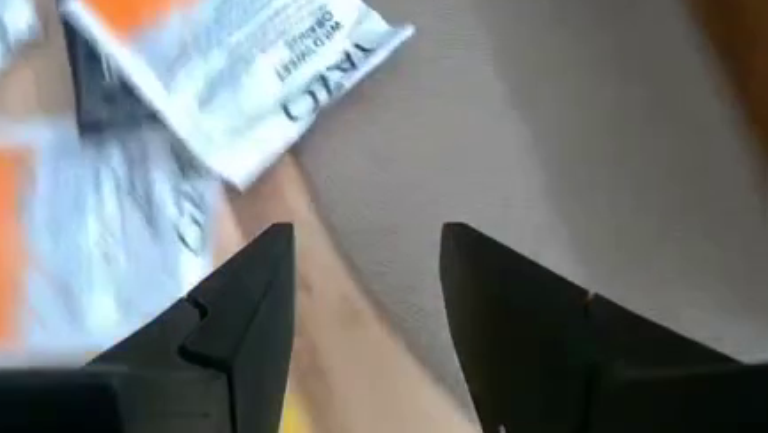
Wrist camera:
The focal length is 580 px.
<question>Where do I need to move, side to side and up and down, to be pointing at the orange-and-white Tazo sachet at pixel <238, 36>?</question>
<answer>left: 3.4 centimeters / up: 2.7 centimeters</answer>
<question>how far forward must the claw go to be level with the orange-and-white Tazo sachet at pixel <238, 36></question>
<answer>roughly 7.1 centimeters</answer>
